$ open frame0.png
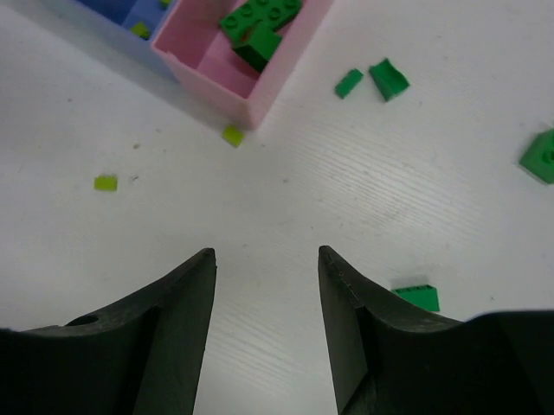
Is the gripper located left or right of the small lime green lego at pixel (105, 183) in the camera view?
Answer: Right
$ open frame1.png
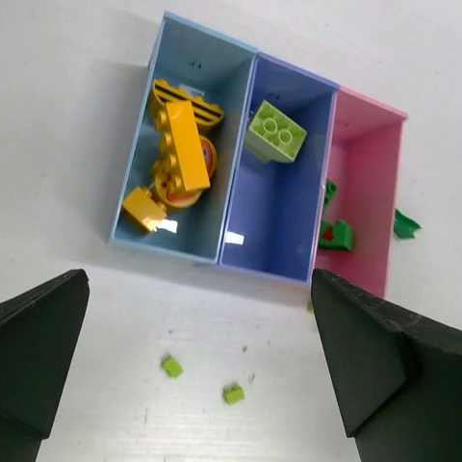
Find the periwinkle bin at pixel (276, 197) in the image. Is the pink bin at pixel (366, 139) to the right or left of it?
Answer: Right
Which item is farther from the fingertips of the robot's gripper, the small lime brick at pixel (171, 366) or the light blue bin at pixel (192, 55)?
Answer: The light blue bin
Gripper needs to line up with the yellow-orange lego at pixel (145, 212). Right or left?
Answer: Left
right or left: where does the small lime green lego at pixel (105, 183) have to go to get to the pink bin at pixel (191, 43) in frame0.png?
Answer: Right
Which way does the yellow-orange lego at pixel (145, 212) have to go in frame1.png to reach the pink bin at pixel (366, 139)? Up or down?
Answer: Up
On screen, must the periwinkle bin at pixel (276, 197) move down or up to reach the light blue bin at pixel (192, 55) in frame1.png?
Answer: Up
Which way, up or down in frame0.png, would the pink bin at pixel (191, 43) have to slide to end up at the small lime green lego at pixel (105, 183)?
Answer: Down
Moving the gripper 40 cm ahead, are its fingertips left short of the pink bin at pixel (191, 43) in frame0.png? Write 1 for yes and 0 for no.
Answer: 0
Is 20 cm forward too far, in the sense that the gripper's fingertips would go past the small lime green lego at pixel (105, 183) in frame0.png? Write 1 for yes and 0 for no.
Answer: 1
